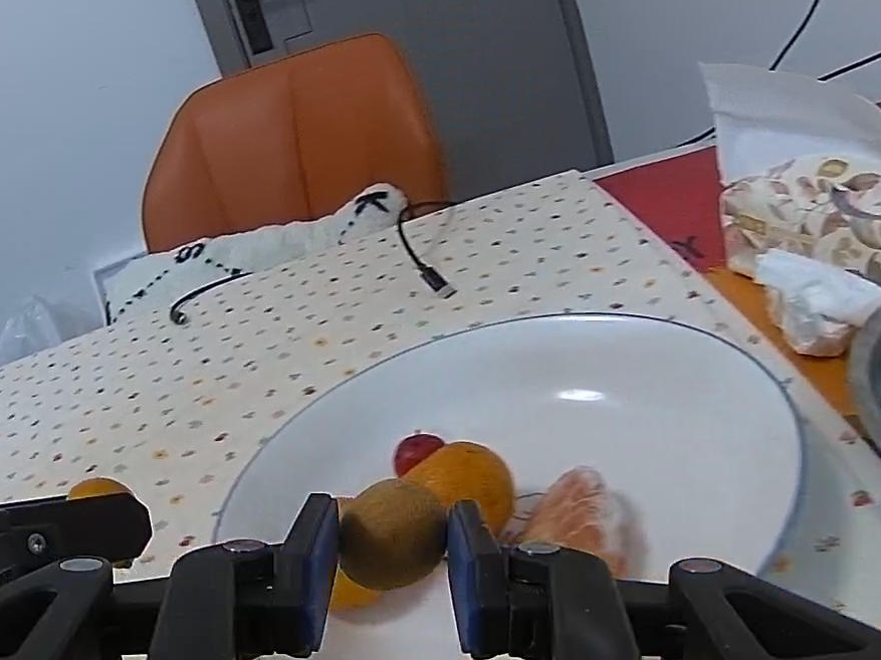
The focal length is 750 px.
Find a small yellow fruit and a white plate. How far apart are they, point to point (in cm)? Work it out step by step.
Small yellow fruit: at (463, 471), depth ≈ 24.3 cm
White plate: at (686, 426), depth ≈ 26.3 cm
Gap across the image ≈ 8.6 cm
Depth gap = 26.3 - 24.3 = 2.0 cm
Total distance = sqrt(gap across the image^2 + depth gap^2) = sqrt(8.6^2 + 2.0^2) = 8.8 cm
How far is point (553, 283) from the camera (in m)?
0.452
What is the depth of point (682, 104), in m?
1.363
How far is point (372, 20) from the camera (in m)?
1.682
